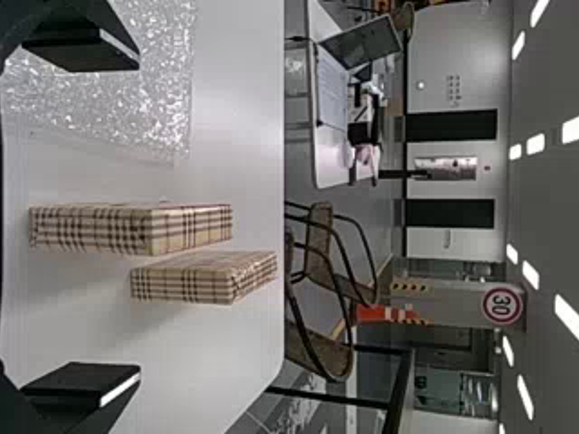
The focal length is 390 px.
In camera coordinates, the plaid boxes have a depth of 24.8 cm.
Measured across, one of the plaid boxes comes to 3.1 cm.
